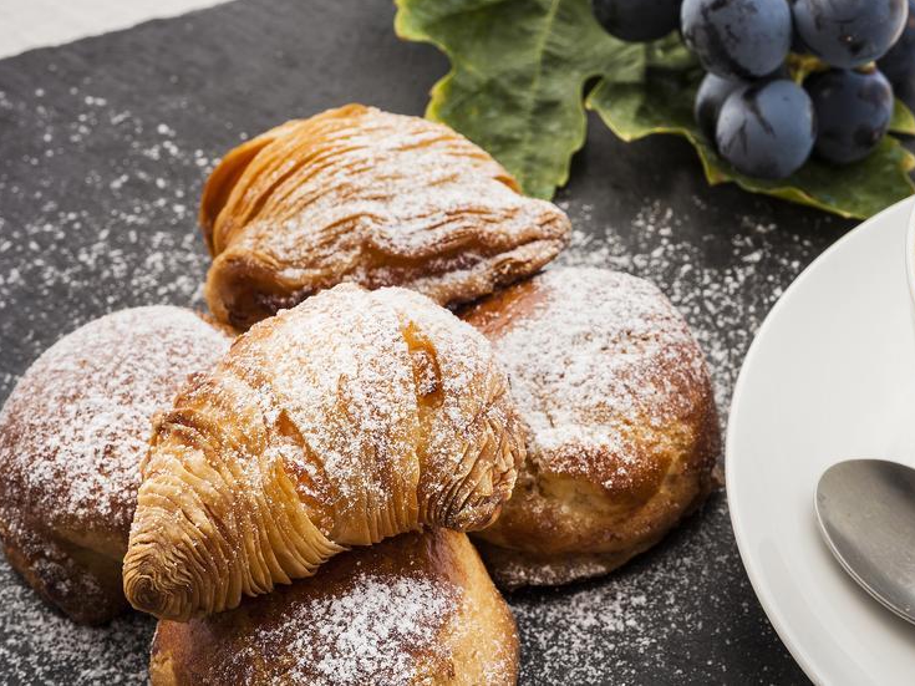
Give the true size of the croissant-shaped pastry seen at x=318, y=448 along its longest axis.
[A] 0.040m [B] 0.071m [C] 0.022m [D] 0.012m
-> [B]
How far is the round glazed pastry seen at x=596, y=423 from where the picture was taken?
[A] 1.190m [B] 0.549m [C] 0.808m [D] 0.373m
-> [D]
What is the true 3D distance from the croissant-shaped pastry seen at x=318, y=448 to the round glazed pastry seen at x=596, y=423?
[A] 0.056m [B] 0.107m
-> [A]
